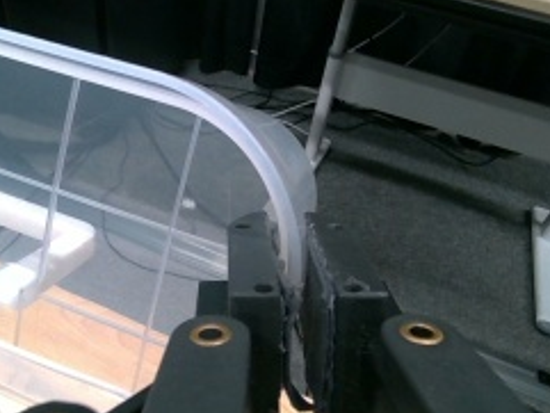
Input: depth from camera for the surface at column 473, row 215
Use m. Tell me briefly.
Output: Estimated at 1.58 m.
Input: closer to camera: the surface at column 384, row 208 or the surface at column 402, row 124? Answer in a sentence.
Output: The surface at column 384, row 208 is closest.
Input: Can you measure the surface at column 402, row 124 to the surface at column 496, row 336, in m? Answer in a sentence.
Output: I'd say 0.91 m.
